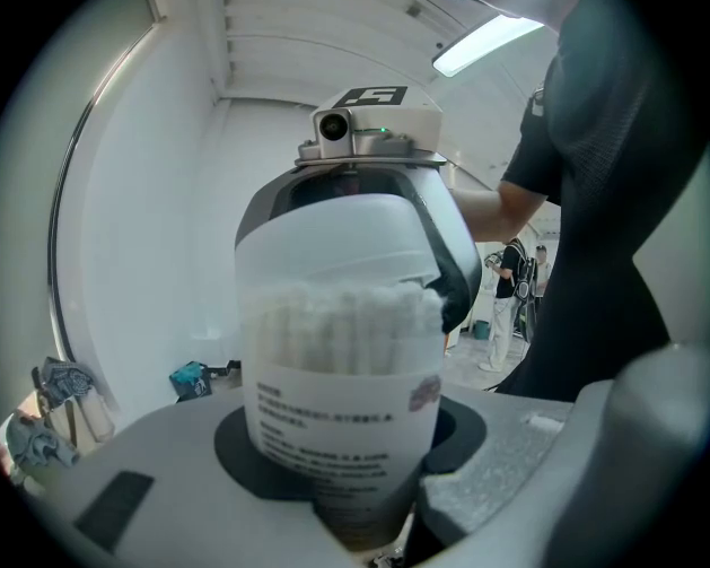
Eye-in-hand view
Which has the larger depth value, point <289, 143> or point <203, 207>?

point <289, 143>

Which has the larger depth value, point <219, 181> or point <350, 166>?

point <219, 181>

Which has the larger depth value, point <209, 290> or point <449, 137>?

point <449, 137>

